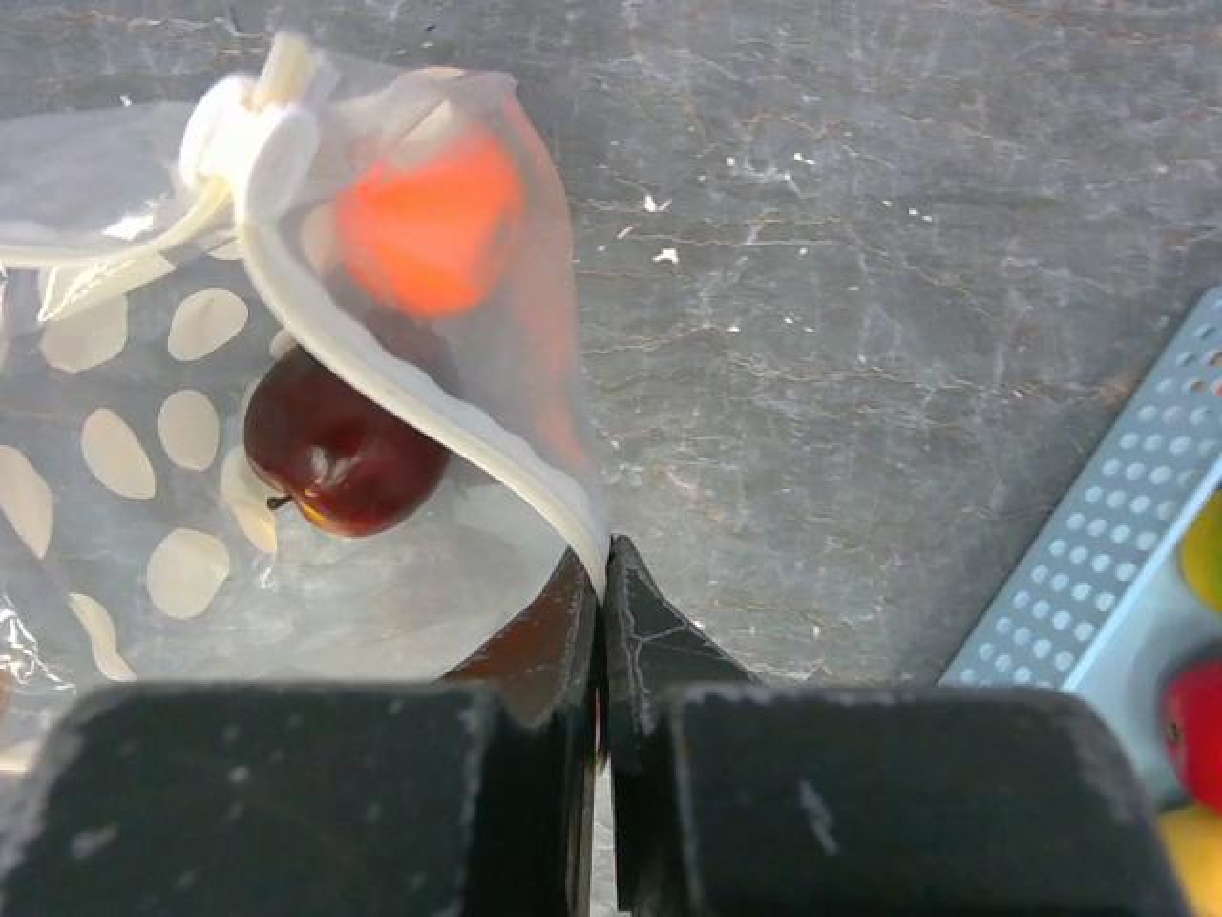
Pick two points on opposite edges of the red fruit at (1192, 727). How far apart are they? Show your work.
Actual span ≈ 5.8 cm
Edges: (1192, 665), (1192, 793)
Span in pixels = 793 - 665 = 128 px
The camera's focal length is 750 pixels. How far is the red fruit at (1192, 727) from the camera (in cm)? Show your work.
Depth = focal length * actual span / span in pixels = 750 * 5.8 / 128 = 34.0 cm
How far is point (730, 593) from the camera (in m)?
0.368
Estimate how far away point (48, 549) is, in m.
0.354
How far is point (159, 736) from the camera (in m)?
0.033
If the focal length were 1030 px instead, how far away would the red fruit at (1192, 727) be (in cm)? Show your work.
Depth = focal length * actual span / span in pixels = 1030 * 5.8 / 128 = 46.7 cm
